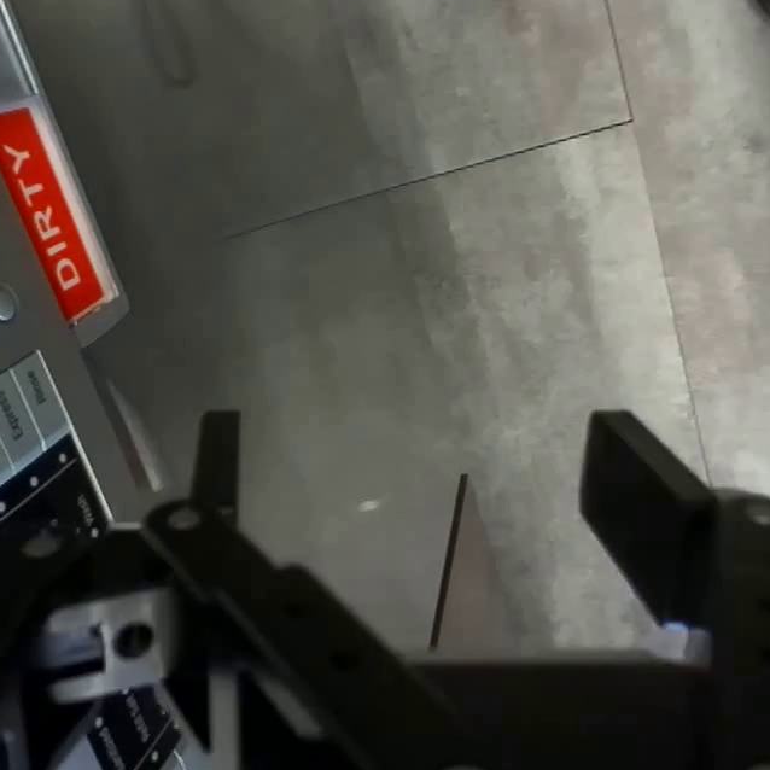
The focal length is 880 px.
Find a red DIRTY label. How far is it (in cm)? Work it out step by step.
Location: (12, 134)
Opposite edges: (3, 113), (85, 313)
Size in pixels = √((85 − 3)² + (313 − 113)²) = 216 px
Actual size ≈ 7.6 cm
Distance from the camera = focal length × actual size / size in pixels = 880 × 7.6 / 216 = 31.0 cm
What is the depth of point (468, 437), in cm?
104.6
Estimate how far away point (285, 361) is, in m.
1.040
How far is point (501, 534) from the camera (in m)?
1.078
